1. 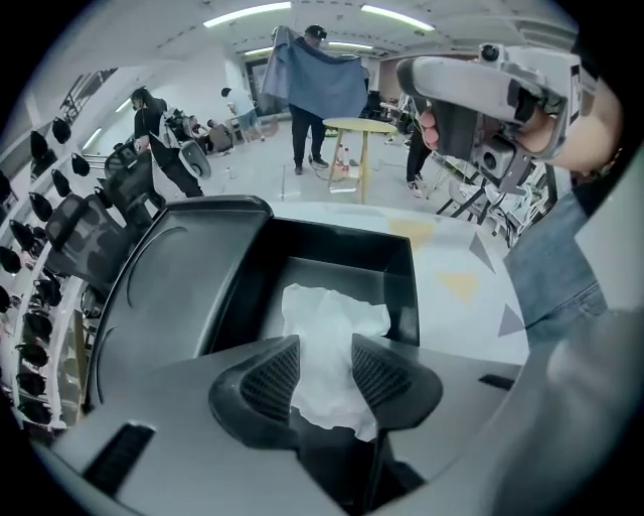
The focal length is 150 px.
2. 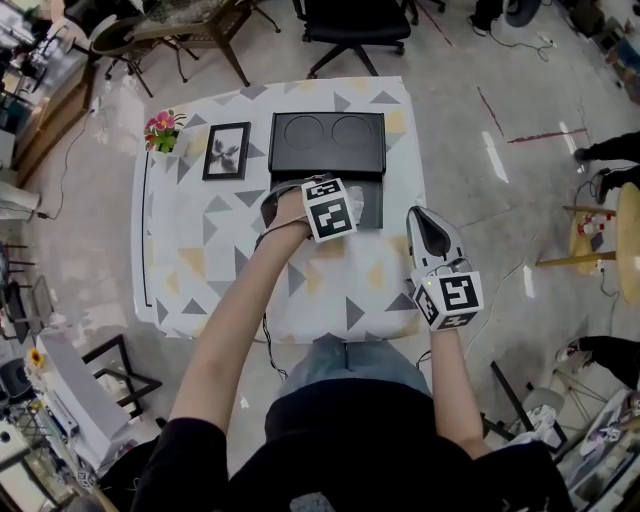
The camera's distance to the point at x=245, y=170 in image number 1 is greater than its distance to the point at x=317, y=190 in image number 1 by 0.42 m.
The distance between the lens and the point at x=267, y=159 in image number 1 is 2.28 m.
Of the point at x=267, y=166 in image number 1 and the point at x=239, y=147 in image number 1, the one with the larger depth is the point at x=239, y=147 in image number 1.
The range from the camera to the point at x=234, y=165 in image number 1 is 2.26 m.
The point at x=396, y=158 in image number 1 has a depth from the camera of 2.31 m.
